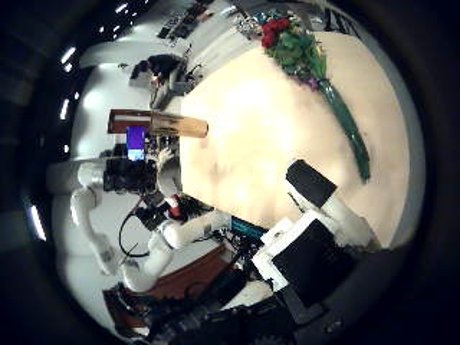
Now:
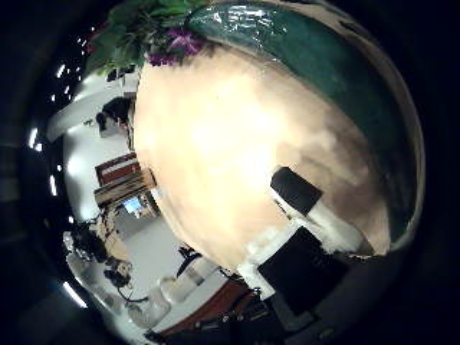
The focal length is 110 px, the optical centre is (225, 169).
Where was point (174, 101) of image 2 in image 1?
[281, 94]
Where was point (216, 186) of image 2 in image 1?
[289, 142]
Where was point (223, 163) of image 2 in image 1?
[300, 132]
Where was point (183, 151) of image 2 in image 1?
[274, 120]
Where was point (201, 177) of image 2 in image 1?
[281, 136]
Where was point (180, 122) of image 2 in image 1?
[281, 106]
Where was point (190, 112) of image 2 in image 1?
[291, 106]
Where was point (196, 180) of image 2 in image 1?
[275, 137]
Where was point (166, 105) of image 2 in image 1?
[271, 92]
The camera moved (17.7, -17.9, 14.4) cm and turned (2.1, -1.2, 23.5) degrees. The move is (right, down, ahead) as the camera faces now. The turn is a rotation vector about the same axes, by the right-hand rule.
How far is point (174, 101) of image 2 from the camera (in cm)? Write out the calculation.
Same point in image 1: (281, 94)
Lens distortion: too large to triangulate
Depth by eye: about 17.1 cm
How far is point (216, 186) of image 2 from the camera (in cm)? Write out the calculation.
Same point in image 1: (289, 142)
Lens distortion: too large to triangulate
Depth by eye: about 17.3 cm
